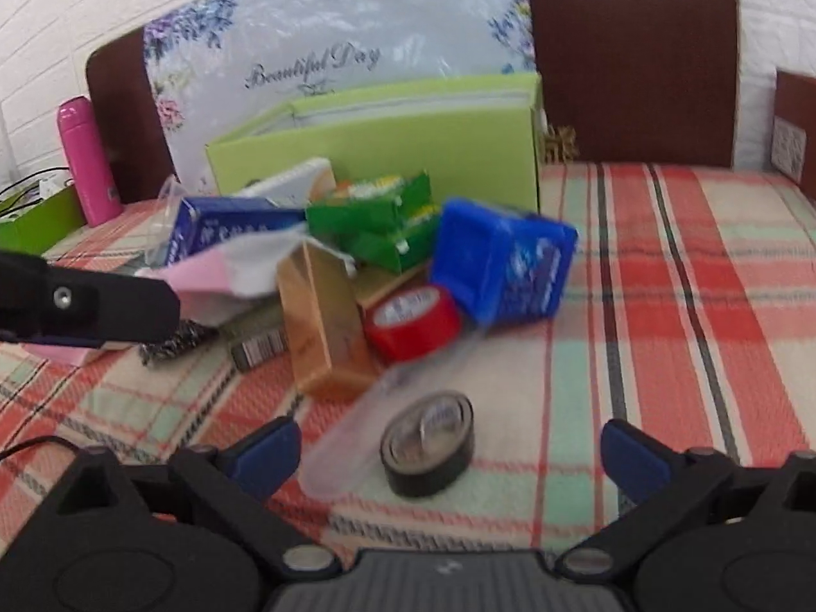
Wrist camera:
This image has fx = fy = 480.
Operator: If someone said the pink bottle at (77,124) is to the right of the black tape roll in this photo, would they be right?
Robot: no
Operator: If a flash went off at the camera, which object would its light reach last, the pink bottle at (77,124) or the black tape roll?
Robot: the pink bottle
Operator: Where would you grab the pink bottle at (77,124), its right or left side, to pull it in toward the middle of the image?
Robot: right
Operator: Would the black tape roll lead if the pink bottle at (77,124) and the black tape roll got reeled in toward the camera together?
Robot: yes
